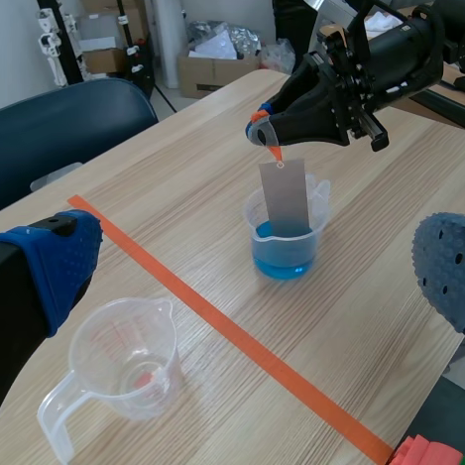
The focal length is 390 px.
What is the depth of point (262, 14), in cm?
221.3
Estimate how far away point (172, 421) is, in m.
0.360
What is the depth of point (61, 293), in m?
0.100
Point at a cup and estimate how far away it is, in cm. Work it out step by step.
Position in the image: (123, 350)
Edges: (83, 322), (134, 419)
Size in the image = sqrt((134 - 83)^2 + (419 - 322)^2) = 110 px
Real size ≈ 9.9 cm
Distance = focal length * real size / size in the image = 390 * 9.9 / 110 = 35.1 cm
